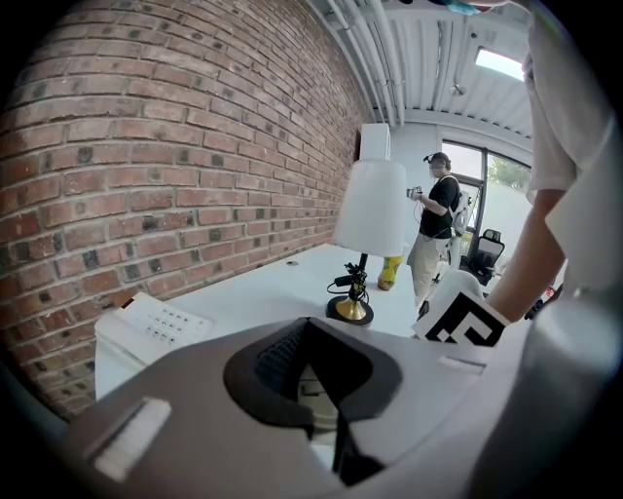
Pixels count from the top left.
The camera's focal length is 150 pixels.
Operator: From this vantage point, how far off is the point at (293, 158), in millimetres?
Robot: 661 mm or so.
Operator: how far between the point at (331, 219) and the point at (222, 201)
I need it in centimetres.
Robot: Estimated: 91 cm.
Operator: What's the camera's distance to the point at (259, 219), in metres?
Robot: Close to 0.58 m.
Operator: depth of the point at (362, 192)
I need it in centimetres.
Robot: I'd say 25 cm.
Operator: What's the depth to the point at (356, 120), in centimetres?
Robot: The point at (356, 120) sits about 125 cm away.
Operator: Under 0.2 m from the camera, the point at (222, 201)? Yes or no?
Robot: No
